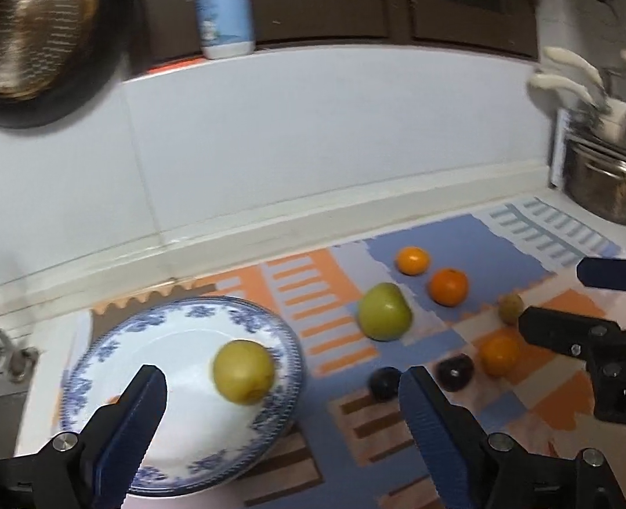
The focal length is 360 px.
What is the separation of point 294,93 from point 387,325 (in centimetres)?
27.6

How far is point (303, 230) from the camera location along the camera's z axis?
1.497ft

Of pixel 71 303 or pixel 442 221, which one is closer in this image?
pixel 71 303

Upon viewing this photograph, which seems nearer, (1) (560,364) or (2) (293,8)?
(1) (560,364)

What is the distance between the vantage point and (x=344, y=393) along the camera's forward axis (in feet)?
0.854

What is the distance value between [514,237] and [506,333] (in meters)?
0.206

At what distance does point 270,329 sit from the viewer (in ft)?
1.031

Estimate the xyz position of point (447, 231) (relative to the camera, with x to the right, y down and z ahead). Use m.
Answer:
(0.184, -0.033, 0.466)

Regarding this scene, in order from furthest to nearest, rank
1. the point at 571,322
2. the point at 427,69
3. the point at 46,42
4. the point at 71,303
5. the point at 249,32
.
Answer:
the point at 427,69 > the point at 71,303 > the point at 249,32 > the point at 46,42 > the point at 571,322

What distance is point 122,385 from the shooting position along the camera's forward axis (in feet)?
0.882

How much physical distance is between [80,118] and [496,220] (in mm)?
563

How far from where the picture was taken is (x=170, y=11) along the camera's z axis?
33.8cm

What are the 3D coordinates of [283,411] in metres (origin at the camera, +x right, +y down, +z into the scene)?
(-0.019, 0.111, 0.235)

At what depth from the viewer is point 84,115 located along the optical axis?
0.303m

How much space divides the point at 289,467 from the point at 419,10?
0.601 meters

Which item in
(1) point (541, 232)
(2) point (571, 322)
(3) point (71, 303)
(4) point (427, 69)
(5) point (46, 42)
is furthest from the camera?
(1) point (541, 232)

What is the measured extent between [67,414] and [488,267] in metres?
0.465

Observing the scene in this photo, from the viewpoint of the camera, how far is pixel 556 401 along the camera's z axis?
221 millimetres

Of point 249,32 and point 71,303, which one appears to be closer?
point 249,32

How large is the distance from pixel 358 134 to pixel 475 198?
244mm

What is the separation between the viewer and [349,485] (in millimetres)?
193

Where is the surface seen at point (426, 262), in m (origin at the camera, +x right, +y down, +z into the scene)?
(0.125, 0.007, 0.380)

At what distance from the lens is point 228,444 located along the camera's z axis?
0.709 feet
